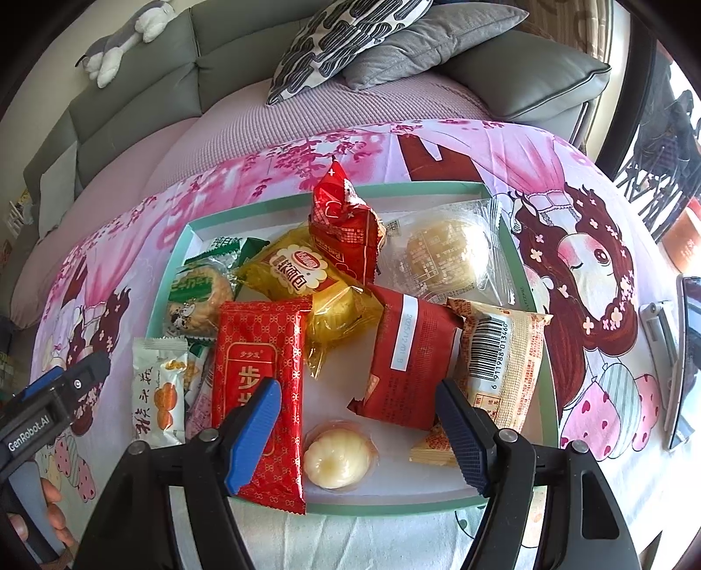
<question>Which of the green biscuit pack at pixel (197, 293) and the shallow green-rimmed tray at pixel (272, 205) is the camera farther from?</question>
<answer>the shallow green-rimmed tray</answer>
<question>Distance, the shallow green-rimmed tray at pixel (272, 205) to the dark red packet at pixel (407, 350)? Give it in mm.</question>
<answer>~177mm</answer>
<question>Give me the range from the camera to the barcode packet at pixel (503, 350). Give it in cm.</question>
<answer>~11.6cm</answer>
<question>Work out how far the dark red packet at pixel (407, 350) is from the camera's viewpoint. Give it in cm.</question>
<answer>~13.4cm</answer>
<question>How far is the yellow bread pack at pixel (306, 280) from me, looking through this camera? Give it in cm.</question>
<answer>~14.9cm</answer>
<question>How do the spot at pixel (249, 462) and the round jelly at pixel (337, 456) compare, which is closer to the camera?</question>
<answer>the spot at pixel (249, 462)</answer>
